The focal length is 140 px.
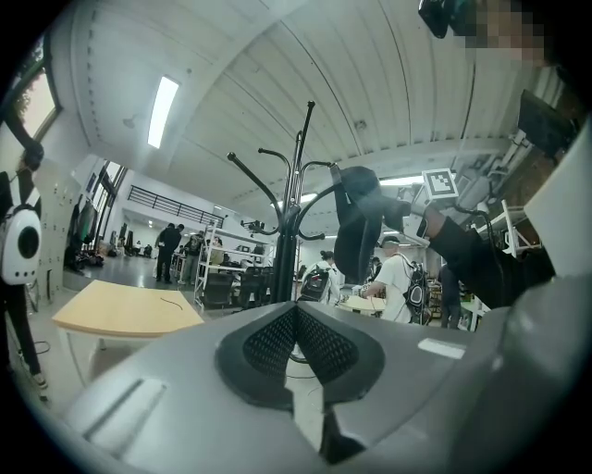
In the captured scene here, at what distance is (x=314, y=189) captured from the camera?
264.5 centimetres

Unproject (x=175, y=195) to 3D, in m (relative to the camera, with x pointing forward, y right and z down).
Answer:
(4.057, -4.327, -1.431)

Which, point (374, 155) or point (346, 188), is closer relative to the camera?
point (346, 188)

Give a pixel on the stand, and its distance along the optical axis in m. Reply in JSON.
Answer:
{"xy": [292, 232], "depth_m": 0.351}

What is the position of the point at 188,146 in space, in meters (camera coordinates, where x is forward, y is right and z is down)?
(1.629, -1.642, -1.369)

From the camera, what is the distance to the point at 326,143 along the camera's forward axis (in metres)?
1.624

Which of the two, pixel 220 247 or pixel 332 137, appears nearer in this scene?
pixel 332 137

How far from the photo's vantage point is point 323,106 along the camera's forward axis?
1.137 meters

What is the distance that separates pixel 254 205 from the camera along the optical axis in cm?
349.6

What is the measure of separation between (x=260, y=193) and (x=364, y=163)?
2092mm

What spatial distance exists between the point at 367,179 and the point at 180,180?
3.529m

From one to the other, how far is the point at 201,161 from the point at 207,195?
1.159m

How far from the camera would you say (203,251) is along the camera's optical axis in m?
2.962

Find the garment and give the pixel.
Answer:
(355, 227)

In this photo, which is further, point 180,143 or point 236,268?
point 236,268

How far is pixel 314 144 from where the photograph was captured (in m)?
1.683

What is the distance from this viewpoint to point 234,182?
2.698 metres

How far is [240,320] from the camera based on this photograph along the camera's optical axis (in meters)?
0.074

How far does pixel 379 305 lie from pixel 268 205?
3181 mm
